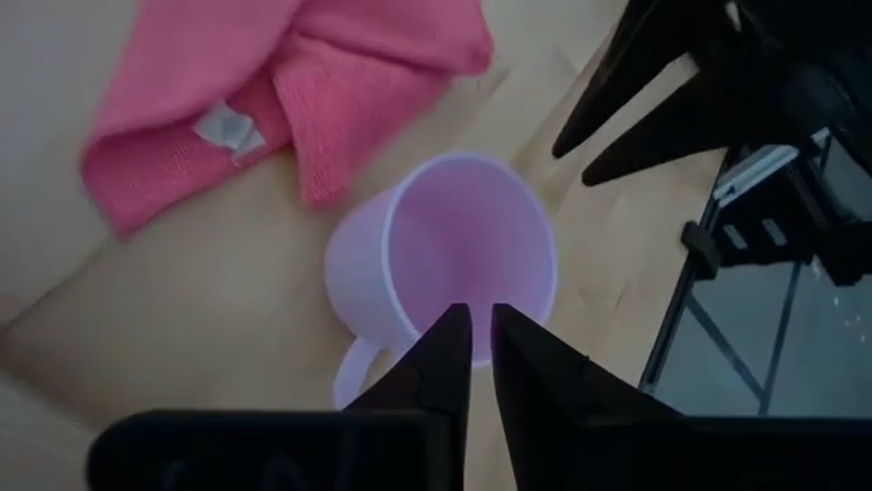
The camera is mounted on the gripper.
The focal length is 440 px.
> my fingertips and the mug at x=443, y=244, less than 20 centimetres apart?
Yes
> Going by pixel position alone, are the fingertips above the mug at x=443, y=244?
No
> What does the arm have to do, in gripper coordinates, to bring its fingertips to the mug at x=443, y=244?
Left: 0.8 centimetres, down: 2.7 centimetres, forward: 13.9 centimetres
